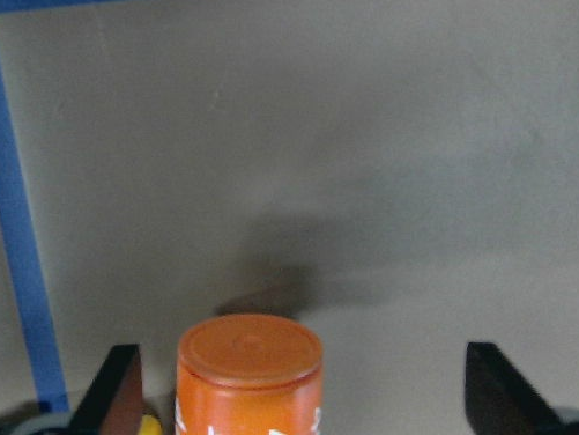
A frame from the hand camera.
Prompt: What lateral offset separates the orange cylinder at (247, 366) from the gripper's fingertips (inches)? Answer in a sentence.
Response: The left-right offset of the orange cylinder at (247, 366) with respect to the end effector is 0.7 inches to the left.

